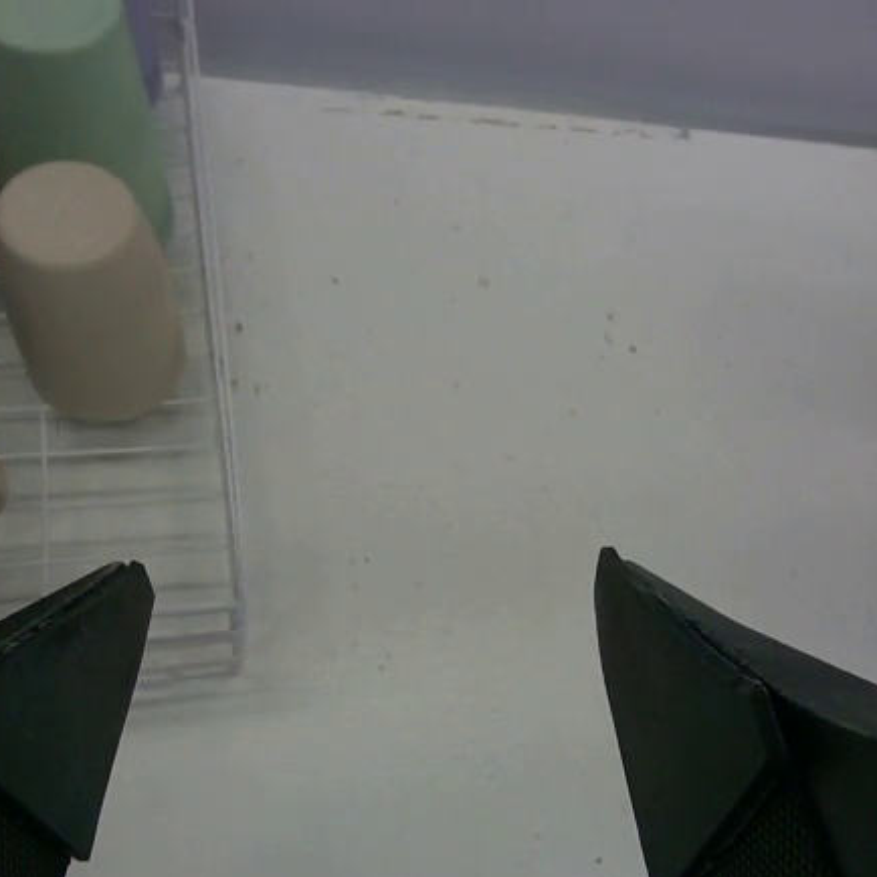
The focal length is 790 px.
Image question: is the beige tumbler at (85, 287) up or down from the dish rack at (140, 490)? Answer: Up
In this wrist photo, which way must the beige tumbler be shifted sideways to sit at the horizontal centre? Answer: Right
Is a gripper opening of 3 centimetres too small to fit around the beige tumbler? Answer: Yes
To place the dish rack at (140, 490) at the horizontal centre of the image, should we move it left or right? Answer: Right
